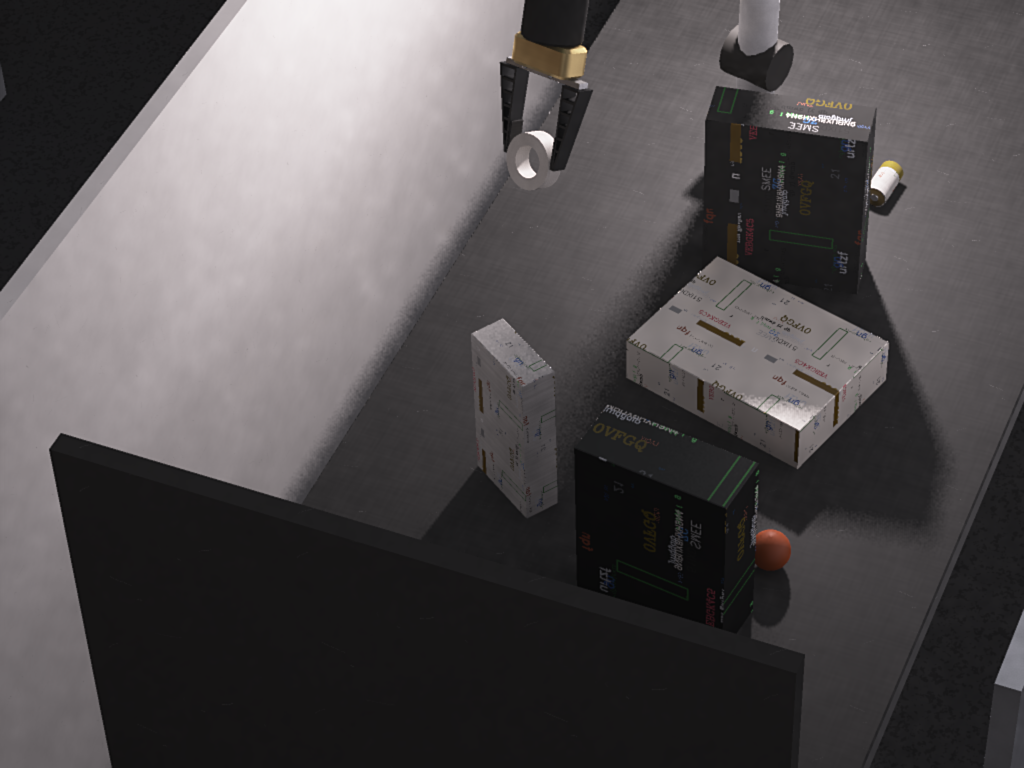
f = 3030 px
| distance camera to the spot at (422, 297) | 12.9 feet |
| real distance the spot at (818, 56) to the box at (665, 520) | 2.9 feet |
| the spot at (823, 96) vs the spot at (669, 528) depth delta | 2.2 feet |
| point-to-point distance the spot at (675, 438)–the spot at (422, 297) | 3.9 feet |
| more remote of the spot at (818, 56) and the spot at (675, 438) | the spot at (818, 56) |
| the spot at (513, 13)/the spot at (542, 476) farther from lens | the spot at (513, 13) |
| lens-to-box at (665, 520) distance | 9.1 feet |
